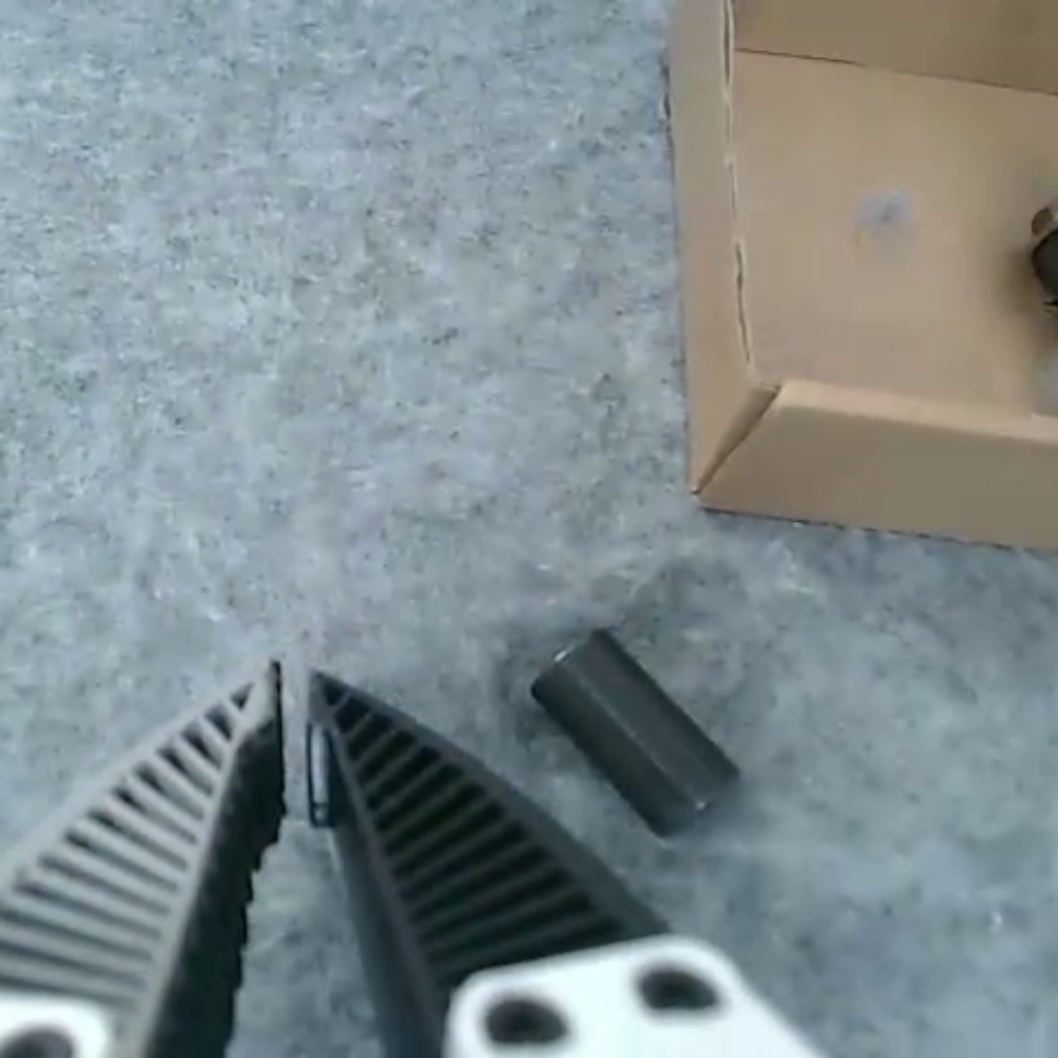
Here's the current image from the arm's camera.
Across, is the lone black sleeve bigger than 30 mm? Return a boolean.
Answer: false
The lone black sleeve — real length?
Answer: about 34 mm
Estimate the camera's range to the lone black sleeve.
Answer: about 161 mm
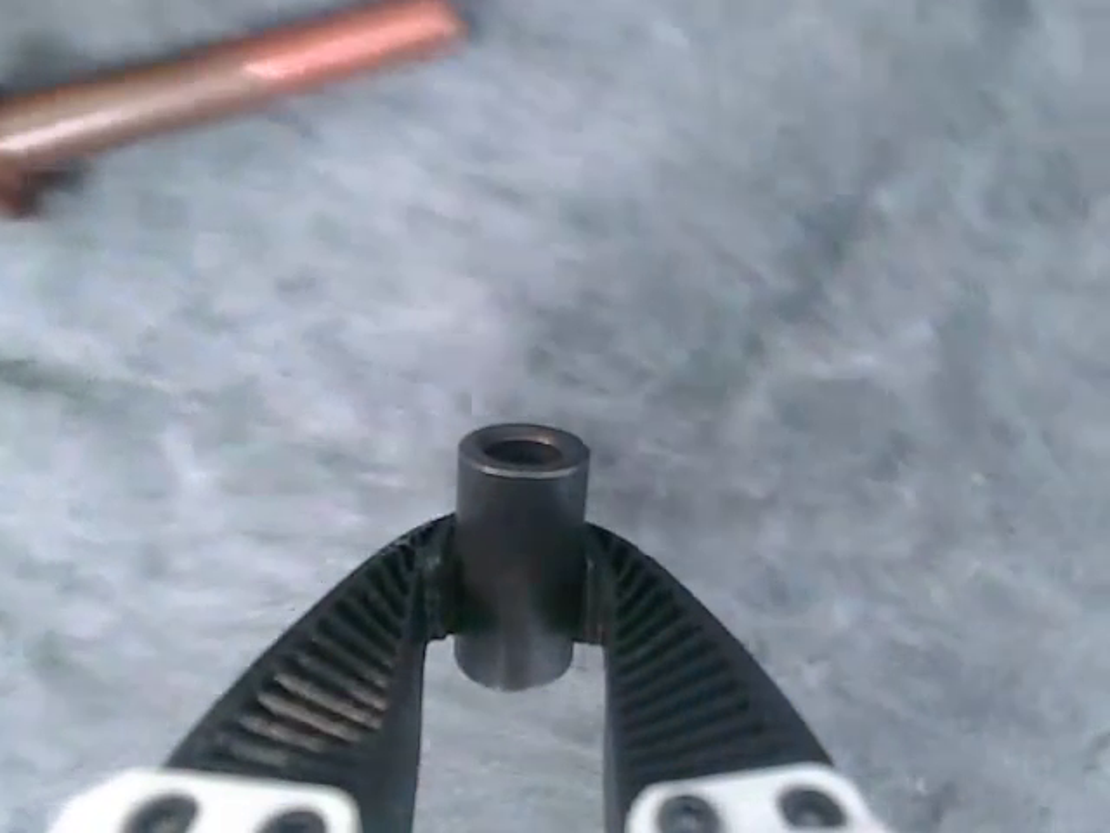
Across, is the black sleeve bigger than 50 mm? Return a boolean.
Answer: false
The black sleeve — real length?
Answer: about 39 mm
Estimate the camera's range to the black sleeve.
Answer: about 106 mm
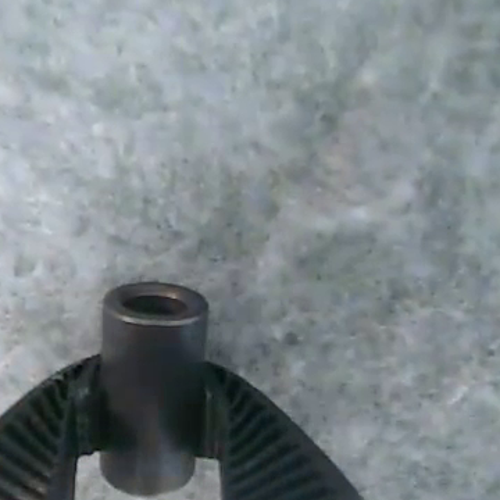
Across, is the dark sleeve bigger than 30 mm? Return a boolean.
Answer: false
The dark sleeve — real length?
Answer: about 40 mm
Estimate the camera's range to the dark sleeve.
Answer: about 106 mm
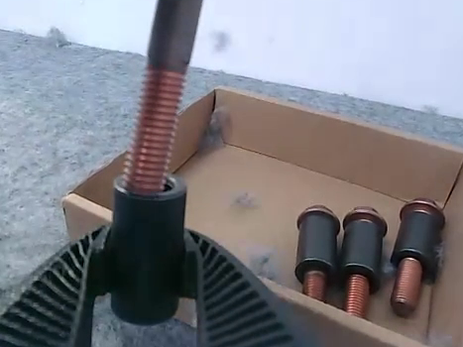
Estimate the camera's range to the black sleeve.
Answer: about 106 mm
